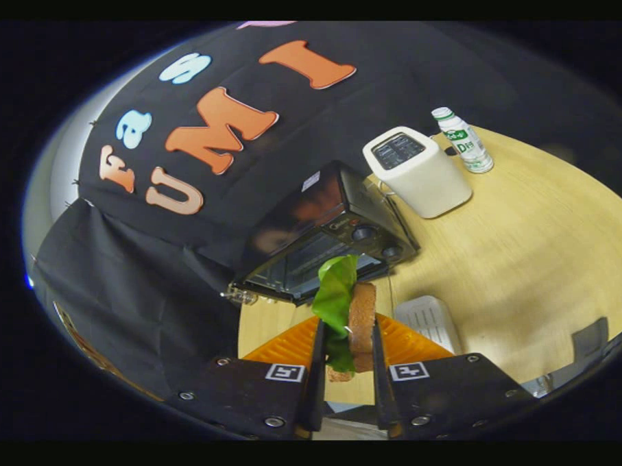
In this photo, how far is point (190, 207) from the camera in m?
0.83

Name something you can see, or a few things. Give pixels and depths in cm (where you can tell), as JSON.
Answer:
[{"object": "green label", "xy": [463, 140], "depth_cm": 29.9}, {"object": "wooden table", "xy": [520, 258], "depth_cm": 21.2}, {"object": "metal handle", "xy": [239, 296], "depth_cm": 81.8}, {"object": "green lettuce leaf", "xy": [336, 292]}, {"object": "white pop-up toaster", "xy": [418, 170], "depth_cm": 30.3}, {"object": "black toaster oven", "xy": [328, 224], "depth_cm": 30.2}]

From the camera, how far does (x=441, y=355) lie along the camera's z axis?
0.07m

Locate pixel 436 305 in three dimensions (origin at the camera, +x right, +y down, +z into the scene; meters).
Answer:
(0.164, 0.112, 0.251)

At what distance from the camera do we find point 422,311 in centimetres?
26.1

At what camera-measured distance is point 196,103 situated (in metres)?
0.51

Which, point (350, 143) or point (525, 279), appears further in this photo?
point (350, 143)

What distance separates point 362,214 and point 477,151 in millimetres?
275

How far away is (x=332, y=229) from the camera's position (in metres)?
0.31

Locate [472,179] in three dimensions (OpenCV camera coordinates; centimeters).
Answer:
(31.5, -12.9, 35.2)

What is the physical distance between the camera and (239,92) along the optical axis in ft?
1.63

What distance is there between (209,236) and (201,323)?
433 millimetres

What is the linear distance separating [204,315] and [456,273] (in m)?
0.91

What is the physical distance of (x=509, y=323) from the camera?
18.2cm

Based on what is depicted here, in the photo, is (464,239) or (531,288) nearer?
(531,288)

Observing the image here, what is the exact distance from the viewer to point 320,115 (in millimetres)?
562

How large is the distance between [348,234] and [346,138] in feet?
1.47

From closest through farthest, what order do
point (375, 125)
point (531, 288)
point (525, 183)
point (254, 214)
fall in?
point (531, 288) < point (525, 183) < point (375, 125) < point (254, 214)
